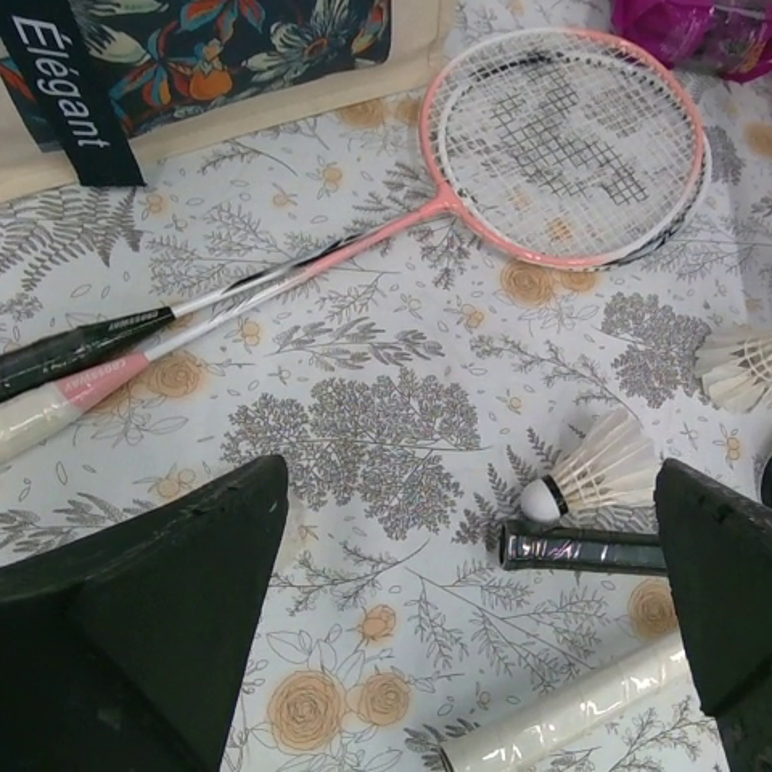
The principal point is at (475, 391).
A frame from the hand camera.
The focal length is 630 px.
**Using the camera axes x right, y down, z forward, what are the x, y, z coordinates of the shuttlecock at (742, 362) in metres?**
[0.184, -0.020, 0.430]

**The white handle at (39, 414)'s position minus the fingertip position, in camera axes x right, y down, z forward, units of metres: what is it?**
[-0.227, -0.008, 0.176]

